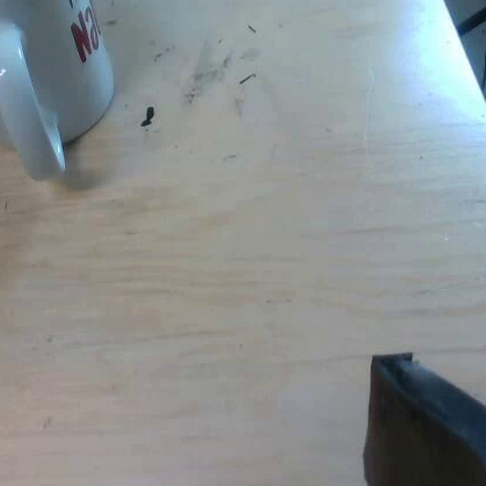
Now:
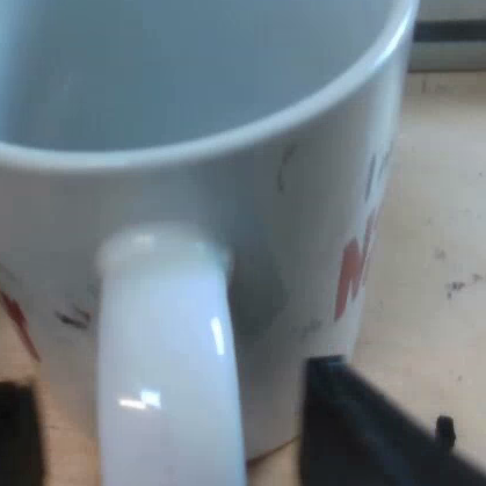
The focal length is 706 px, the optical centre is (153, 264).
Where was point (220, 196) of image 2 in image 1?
[12, 9]
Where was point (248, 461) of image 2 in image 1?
[72, 140]
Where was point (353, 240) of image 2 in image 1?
[74, 24]
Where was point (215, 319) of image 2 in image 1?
[17, 45]
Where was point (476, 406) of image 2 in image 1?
[163, 100]
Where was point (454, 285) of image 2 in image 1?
[157, 55]
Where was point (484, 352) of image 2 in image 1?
[168, 79]
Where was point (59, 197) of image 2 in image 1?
out of view
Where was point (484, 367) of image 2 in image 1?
[167, 85]
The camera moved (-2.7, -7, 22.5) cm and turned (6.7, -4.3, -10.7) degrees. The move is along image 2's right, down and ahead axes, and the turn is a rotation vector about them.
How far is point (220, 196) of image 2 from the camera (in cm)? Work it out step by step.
Match in image 1: (12, 9)
Lens distortion: small
Corrected for the turn = (12, 9) rotated by (-6.7, 4.3, 10.7) degrees = (110, 85)
Disparity in y = 85 - 196 = -111 px
Pixels from centre = 85 - 264 = -179 px
Depth = (focal length * move down - pixels from centre * move ahead) / disparity = (706 * (-7) - (-179) * 22.5) / (-111) = (-4942 - (-4027.5)) / (-111) = -914.5 / (-111) = 8.2 cm
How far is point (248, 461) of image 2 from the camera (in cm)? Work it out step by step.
Match in image 1: (72, 140)
Lens distortion: small
Corrected for the turn = (72, 140) rotated by (-6.7, 4.3, 10.7) degrees = (142, 216)
Disparity in y = 216 - 461 = -245 px
Pixels from centre = 216 - 264 = -48 px
Depth = (focal length * move down - pixels from centre * move ahead) / disparity = (706 * (-7) - (-48) * 22.5) / (-245) = (-4942 - (-1080)) / (-245) = -3862 / (-245) = 15.8 cm
